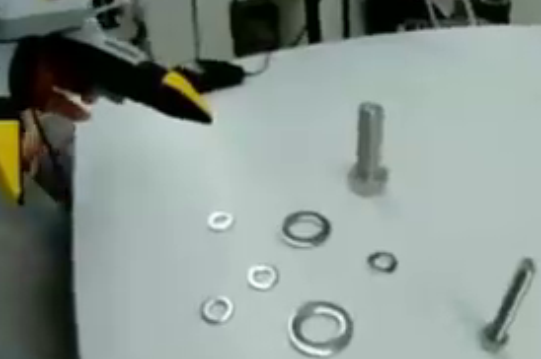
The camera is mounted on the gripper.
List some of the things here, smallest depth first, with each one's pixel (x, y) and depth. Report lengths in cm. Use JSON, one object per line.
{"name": "silver metal bolt", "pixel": [516, 296], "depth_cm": 16.8}
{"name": "silver metal washer", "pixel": [318, 308], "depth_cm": 23.8}
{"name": "silver metal washer", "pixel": [218, 310], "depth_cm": 24.4}
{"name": "silver metal washer", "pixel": [263, 277], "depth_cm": 26.2}
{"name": "silver metal washer", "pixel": [305, 229], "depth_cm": 29.2}
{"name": "silver metal bolt", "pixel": [368, 176], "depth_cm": 30.5}

